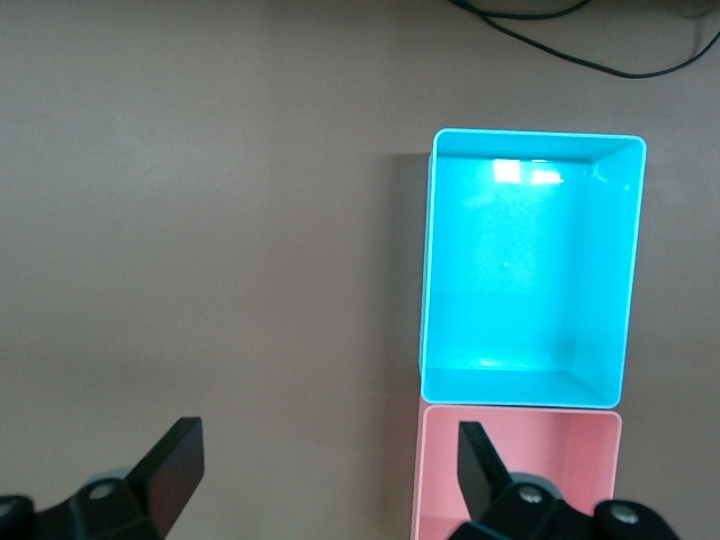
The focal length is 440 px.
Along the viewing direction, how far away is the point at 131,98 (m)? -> Close to 0.579 meters.
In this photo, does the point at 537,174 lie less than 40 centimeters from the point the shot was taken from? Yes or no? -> No.
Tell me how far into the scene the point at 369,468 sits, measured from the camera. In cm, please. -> Estimated at 63.1 centimeters.
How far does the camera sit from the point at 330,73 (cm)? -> Estimated at 57.5 centimeters.
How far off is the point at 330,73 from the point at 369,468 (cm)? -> About 55.5 centimeters, straight-line.
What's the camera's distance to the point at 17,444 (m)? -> Approximately 0.630 meters.
